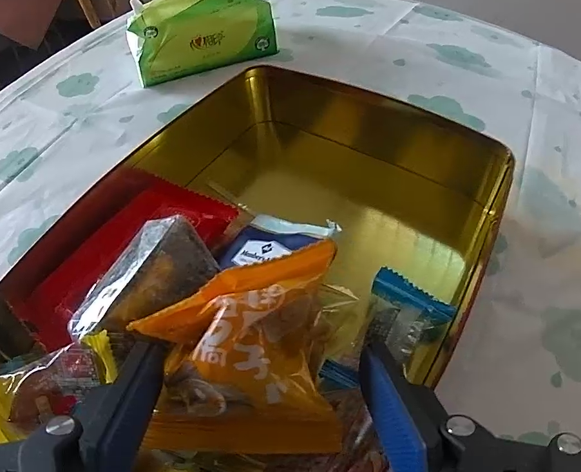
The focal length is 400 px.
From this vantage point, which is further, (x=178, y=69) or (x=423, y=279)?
(x=178, y=69)

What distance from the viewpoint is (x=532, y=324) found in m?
0.175

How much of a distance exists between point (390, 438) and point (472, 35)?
0.455m

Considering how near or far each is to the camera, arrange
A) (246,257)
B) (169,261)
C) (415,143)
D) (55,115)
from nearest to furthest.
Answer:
(169,261) → (246,257) → (415,143) → (55,115)

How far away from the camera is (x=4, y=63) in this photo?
1638 mm

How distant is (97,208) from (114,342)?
8.8 centimetres

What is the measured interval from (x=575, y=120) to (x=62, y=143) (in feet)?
1.503

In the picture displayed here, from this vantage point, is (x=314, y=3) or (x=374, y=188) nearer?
(x=374, y=188)

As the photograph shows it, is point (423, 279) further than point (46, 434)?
Yes

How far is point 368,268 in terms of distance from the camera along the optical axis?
202 mm

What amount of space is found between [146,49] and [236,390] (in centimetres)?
31.3

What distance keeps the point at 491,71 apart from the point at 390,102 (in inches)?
8.03

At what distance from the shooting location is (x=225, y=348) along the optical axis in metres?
0.105

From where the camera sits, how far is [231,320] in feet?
0.354

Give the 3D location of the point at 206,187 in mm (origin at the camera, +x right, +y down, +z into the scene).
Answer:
(-52, -30, 241)

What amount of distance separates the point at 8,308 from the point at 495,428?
233mm

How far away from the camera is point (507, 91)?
0.308m

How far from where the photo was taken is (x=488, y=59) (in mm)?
346

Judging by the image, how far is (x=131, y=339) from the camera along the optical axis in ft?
0.419

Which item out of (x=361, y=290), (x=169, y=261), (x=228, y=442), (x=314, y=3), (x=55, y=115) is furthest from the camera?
(x=314, y=3)

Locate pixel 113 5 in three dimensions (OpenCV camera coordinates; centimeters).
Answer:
(-68.7, -93.1, 127.4)

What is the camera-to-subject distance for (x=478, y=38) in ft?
1.248

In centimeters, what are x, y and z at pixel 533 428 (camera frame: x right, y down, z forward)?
(11.5, 8.8, 14.3)
